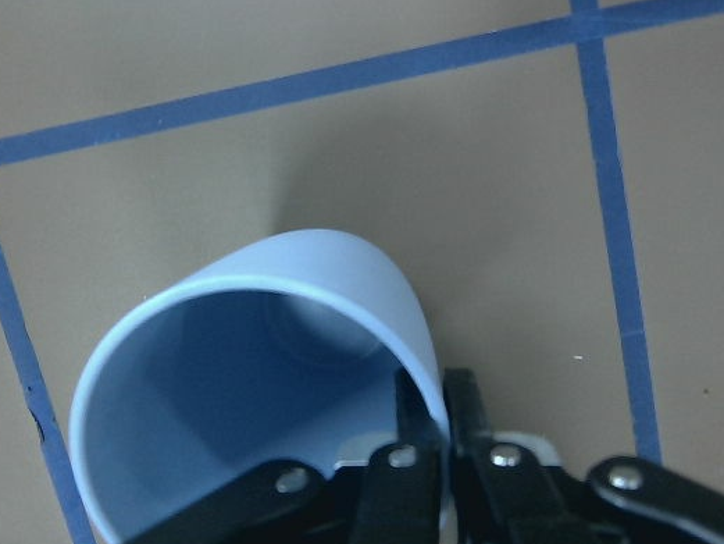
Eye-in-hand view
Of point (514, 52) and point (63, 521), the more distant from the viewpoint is point (63, 521).
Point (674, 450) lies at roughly 26 cm from the camera.
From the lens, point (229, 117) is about 24 cm away.
